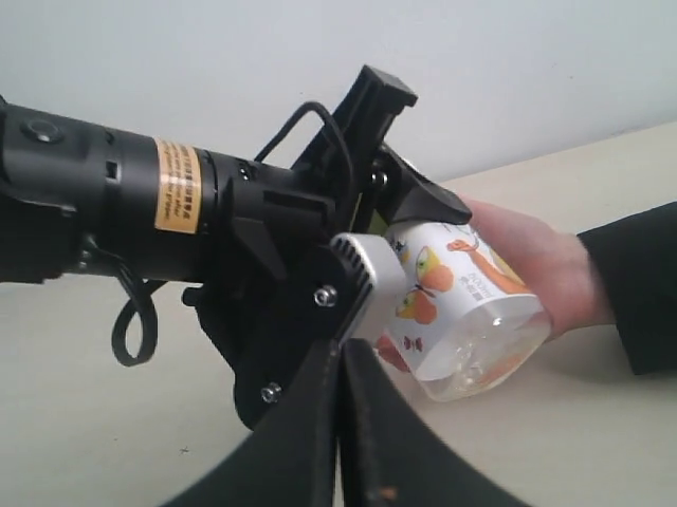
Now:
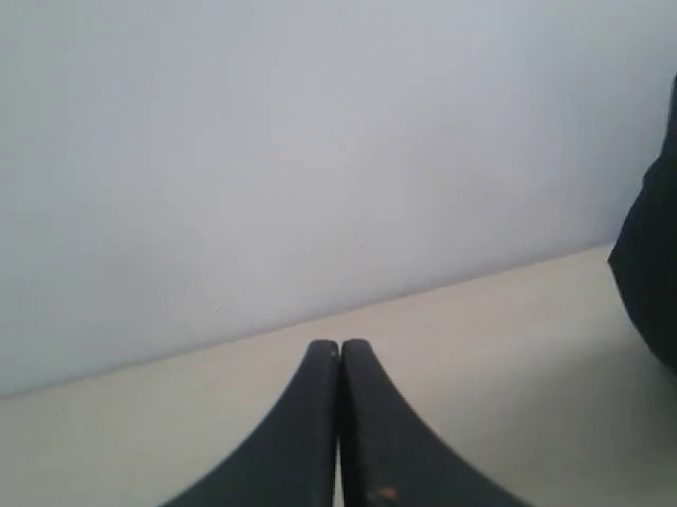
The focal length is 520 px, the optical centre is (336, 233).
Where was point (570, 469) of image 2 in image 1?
out of view
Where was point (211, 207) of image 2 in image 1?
[392, 43]
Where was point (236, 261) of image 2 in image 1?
[420, 103]
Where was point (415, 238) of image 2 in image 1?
[643, 60]
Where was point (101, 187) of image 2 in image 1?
[281, 31]
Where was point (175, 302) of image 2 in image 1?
hidden
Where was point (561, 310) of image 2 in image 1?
out of view
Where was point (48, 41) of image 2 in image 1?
out of view
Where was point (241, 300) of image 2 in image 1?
[426, 146]
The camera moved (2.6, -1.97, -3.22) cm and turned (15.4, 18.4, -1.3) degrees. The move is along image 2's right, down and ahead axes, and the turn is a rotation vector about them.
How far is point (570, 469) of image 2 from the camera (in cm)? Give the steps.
Same point in image 1: out of view, so can't triangulate
Estimated depth: about 39.7 cm
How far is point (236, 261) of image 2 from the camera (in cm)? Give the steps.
Same point in image 1: (420, 103)
Lens distortion: small
Without the rotation = (420, 103) rotated by (-15.4, -18.4, 1.3) degrees = (252, 247)
Disparity in x = 252 - 236 = 16 px
Pixels from centre = 252 - 336 = -84 px
Depth = (focal length * move right - pixels from centre * move ahead) / disparity = (520 * 2.6 - (-84) * (-3.22)) / 16 = (1352 - 270.48) / 16 = 1081.52 / 16 = 67.6 cm
